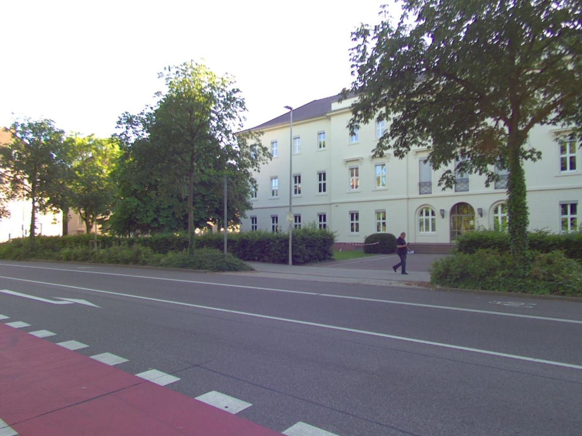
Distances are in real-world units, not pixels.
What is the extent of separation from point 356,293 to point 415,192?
25151 mm

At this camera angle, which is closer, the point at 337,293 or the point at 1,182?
the point at 337,293

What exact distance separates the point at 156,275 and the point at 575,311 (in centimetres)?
1395

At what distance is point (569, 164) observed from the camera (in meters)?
28.0

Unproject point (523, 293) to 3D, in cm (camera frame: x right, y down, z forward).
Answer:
(599, 189, 1073)

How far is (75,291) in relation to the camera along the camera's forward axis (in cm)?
1054

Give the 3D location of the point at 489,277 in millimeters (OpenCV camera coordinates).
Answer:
(5587, 1649, 11703)

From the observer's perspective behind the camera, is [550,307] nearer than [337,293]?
Yes

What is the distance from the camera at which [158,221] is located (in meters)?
31.8

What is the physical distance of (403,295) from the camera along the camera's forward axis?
34.9ft

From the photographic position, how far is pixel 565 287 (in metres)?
10.5

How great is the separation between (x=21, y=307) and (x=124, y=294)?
2.42 metres

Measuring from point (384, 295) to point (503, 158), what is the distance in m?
6.91

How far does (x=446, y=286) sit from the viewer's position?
39.7ft

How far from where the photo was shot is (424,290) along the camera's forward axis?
473 inches

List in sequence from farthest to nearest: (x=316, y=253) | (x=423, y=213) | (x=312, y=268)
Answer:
(x=423, y=213), (x=316, y=253), (x=312, y=268)

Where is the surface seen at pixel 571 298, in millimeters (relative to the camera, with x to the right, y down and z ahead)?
(6726, 1890, 10049)

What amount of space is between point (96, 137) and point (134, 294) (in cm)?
4039

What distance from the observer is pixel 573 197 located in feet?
90.6

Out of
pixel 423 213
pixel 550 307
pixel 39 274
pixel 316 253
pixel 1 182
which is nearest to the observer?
pixel 550 307

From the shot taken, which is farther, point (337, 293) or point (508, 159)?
point (508, 159)

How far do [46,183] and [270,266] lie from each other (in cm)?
1981

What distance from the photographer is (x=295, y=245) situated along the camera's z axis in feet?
72.5
